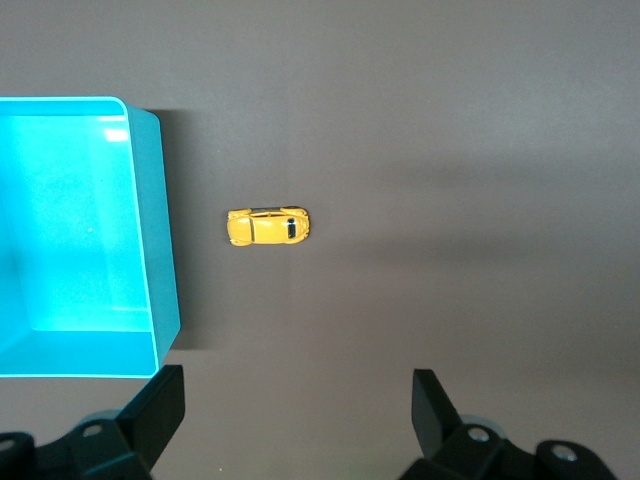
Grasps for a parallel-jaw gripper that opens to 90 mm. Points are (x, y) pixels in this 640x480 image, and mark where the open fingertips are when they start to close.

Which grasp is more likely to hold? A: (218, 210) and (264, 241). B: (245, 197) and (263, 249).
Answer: B

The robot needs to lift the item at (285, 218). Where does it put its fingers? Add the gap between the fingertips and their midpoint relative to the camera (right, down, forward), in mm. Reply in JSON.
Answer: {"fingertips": [[267, 201], [271, 245]], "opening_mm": 58, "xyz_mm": [-71, -27, 508]}

